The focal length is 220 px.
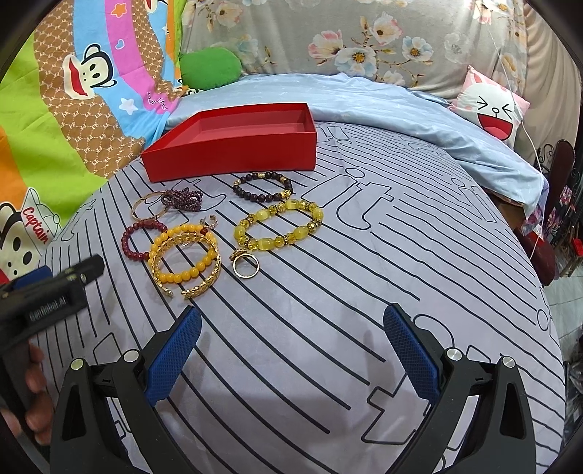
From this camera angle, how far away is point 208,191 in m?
0.25

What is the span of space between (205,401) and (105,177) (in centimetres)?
46.0

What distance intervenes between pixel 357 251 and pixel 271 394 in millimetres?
127

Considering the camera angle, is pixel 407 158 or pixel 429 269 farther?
pixel 407 158

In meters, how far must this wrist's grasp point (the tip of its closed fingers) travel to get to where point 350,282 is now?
0.05

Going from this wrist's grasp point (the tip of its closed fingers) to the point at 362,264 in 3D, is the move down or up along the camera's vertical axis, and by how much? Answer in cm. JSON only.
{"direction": "up", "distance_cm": 2.2}

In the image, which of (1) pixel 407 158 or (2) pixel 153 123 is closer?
(1) pixel 407 158

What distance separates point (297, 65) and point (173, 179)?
1.08 meters

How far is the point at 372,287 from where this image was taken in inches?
6.17

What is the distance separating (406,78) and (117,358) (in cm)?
142.1

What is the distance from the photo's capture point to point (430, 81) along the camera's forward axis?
0.79 metres

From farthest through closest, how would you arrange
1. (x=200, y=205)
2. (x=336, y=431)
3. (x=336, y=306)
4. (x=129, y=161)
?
(x=129, y=161) > (x=200, y=205) > (x=336, y=306) > (x=336, y=431)

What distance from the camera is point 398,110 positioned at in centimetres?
49.5

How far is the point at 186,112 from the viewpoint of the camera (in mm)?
461

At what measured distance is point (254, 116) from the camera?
0.42m

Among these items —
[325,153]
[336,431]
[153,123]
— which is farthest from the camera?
[153,123]

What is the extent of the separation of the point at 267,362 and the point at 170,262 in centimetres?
12.0

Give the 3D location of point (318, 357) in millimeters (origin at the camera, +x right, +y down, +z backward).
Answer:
(15, 67, -123)

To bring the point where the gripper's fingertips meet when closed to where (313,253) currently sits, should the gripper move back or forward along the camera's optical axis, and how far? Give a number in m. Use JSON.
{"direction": "forward", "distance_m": 0.053}

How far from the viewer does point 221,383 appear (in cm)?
11.0

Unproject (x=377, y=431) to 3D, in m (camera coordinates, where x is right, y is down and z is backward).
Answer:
(0.047, 0.103, -0.087)

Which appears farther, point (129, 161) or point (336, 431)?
point (129, 161)

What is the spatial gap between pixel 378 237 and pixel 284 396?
149 millimetres

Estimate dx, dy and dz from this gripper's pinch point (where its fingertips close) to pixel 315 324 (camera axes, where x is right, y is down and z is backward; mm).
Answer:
(13, 14, -10)

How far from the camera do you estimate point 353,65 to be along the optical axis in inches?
34.19

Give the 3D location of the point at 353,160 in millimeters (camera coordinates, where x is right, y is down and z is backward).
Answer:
(87, -122, -302)

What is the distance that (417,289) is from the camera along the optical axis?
0.500ft
